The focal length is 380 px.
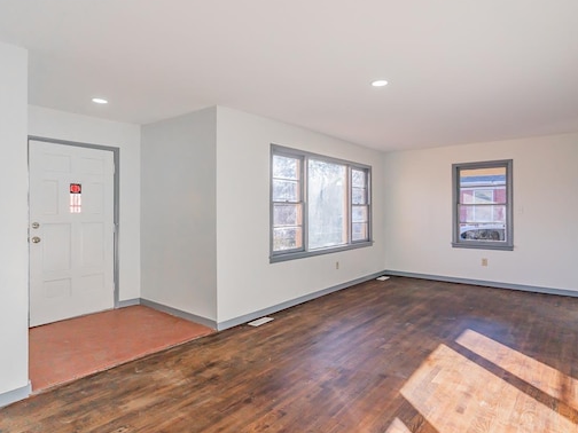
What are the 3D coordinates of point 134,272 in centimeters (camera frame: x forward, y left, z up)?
(500, 204, -74)

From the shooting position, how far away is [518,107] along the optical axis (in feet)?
13.4

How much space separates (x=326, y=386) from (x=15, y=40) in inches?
126

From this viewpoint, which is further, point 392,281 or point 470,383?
point 392,281

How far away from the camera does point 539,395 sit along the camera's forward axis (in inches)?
101

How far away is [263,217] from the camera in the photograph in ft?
15.0

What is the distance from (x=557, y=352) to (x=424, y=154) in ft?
13.7

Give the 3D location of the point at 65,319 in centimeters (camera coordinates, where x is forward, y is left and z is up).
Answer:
(437, 257, -119)

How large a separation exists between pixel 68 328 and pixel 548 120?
6.13m

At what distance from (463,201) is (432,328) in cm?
320

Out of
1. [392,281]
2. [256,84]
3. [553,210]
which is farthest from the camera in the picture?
[392,281]

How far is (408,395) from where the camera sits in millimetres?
2594

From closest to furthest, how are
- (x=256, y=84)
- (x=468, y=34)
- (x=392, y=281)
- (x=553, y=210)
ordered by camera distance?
(x=468, y=34)
(x=256, y=84)
(x=553, y=210)
(x=392, y=281)

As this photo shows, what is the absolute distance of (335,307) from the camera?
4954 mm

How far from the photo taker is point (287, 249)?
5.04m

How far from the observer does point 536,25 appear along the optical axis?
229 cm

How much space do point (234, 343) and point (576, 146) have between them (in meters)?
5.49

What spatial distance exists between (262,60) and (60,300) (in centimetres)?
356

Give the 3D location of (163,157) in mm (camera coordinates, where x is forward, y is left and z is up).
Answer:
(4695, 1553, 729)

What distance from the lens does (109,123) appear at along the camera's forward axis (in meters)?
4.71

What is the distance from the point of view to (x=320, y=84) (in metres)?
3.36

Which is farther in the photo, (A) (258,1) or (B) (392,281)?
(B) (392,281)
